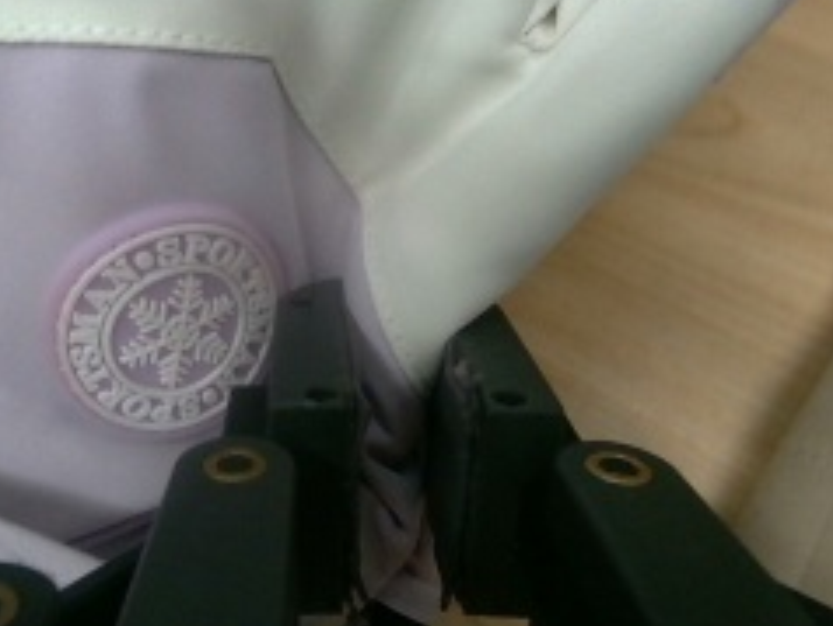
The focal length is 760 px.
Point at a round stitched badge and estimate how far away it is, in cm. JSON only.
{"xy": [169, 302], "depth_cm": 8.6}
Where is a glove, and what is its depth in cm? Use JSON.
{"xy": [145, 110], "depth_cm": 7.9}
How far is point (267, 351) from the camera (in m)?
0.09
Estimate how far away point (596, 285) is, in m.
0.15
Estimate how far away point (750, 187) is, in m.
0.16
